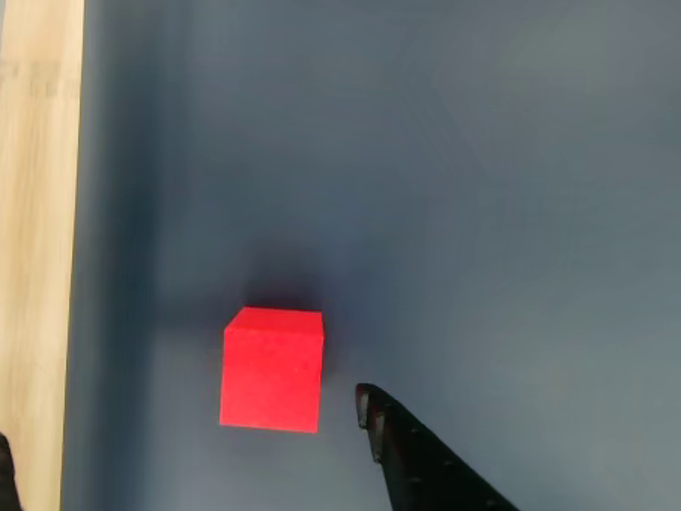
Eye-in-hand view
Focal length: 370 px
- Is the camera more than 10 inches away from the spot at pixel (421, 33)?
= No.
- Is the camera more than 2 inches away from the cube at pixel (272, 367)?
= Yes.
- Is the camera more than 13 inches away from the spot at pixel (393, 59)?
= No.
- Is the camera more than 8.6 inches away from the spot at pixel (157, 84)?
= No.
- Is the camera more than 11 inches away from the spot at pixel (659, 368)?
= No.
- Is the camera more than 2 inches away from the spot at pixel (399, 53)?
= Yes.
